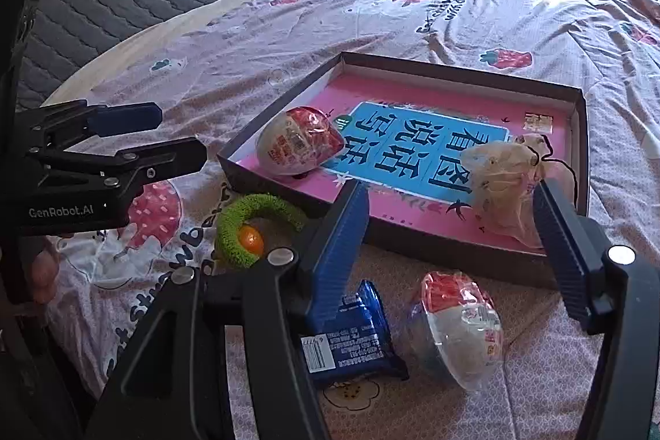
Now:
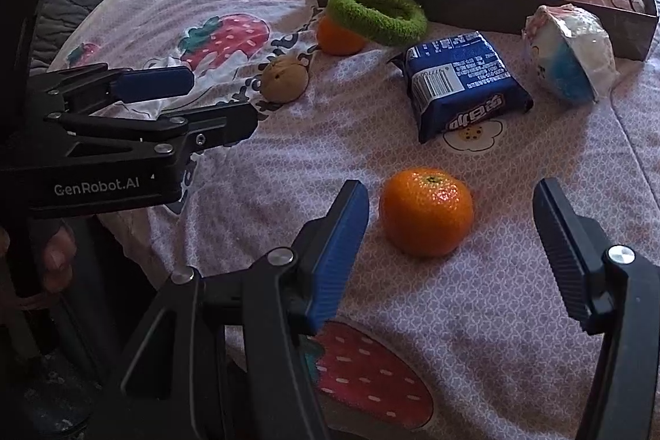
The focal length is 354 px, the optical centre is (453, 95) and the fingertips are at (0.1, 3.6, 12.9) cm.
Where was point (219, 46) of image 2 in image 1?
[139, 219]
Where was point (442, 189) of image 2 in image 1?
out of view
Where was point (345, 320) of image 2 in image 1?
out of view
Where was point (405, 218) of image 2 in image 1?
out of view
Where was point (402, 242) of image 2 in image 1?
out of view
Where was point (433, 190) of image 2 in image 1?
out of view
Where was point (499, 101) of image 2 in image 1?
[374, 372]
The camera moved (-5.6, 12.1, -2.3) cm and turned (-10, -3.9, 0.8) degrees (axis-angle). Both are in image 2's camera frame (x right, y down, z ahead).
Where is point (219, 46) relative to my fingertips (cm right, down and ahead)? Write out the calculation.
Same point in image 1: (139, 219)
Lens distortion: too large to triangulate
Depth by eye ≈ 26.9 cm
Right of the camera ≈ -21.3 cm
Down from the camera ≈ -4.4 cm
From the fingertips = (right, down, depth) - fingertips = (-21.3, -4.4, 26.9) - (0.1, 3.6, 12.9) = (-21.4, -8.0, 14.0) cm
Between the fingers? no
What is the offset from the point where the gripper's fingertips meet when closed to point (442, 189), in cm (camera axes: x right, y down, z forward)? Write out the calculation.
Same point in image 1: out of view, so can't triangulate
Depth by eye ≈ 14.2 cm
Right of the camera = (x - centre x) × depth / focal length = (442 - 453) × 14.2 / 354 = -0.4 cm
Down from the camera = (y - centre y) × depth / focal length = (189 - 95) × 14.2 / 354 = 3.8 cm
From the fingertips = (right, down, depth) - fingertips = (-0.4, 3.8, 14.2) - (0.1, 3.6, 12.9) = (-0.5, 0.2, 1.3) cm
Between the fingers? maybe
